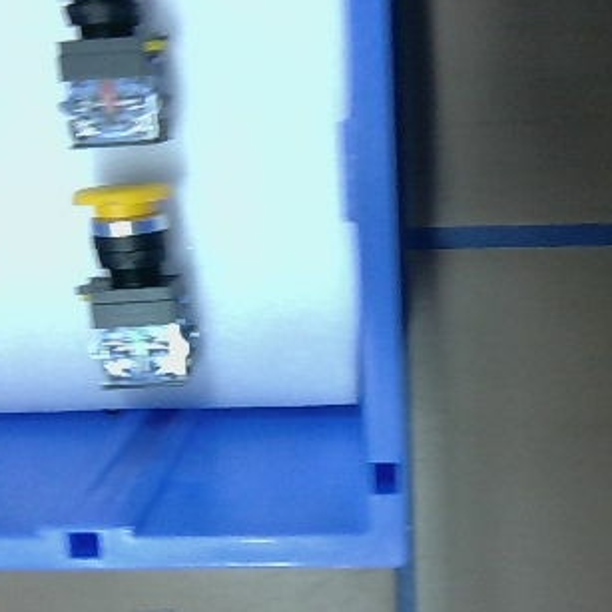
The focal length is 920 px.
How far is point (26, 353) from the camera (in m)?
0.386
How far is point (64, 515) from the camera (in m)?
0.307
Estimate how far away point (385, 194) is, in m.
0.268
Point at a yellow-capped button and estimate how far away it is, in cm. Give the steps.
Pixel: (118, 202)
Edge pixels: (74, 201), (160, 201)
Apparent span = 160 - 74 = 86 px
Physical span: about 3.2 cm
Depth = focal length * physical span / apparent span = 920 * 3.2 / 86 = 34.2 cm
